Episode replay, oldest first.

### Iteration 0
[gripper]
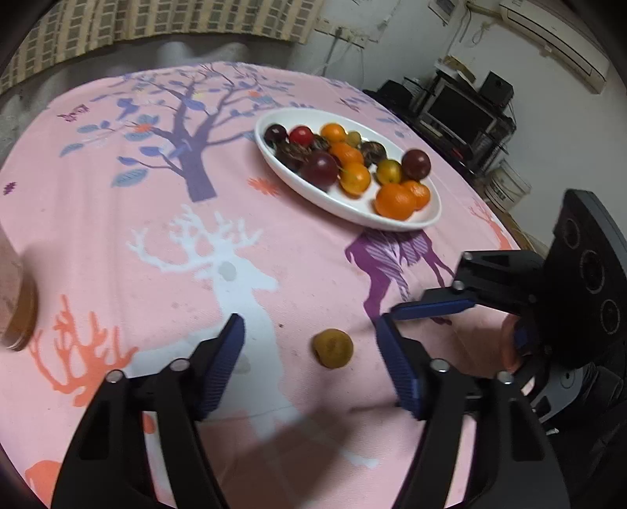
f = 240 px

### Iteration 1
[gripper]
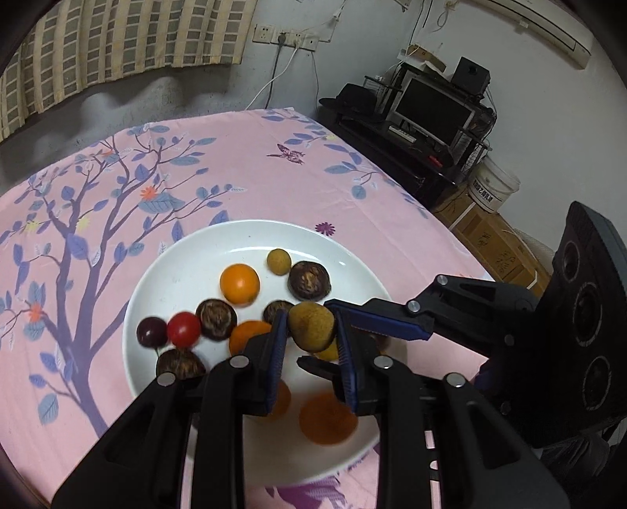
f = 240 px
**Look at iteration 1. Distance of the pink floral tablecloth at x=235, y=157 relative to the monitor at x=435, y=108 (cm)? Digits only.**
124.6

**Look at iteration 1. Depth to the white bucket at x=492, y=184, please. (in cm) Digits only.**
94.5

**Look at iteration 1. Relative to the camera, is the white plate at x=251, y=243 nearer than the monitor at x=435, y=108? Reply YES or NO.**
YES.

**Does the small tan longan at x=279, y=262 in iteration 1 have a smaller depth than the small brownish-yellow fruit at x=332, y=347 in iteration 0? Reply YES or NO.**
NO.

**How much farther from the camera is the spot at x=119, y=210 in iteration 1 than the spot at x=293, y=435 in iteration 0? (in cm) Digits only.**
12.9

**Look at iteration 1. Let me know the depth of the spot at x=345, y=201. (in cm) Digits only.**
36.9

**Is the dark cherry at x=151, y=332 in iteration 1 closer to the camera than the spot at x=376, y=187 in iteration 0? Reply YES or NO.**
YES.

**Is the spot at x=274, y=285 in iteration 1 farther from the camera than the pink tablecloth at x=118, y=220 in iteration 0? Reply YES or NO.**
YES.

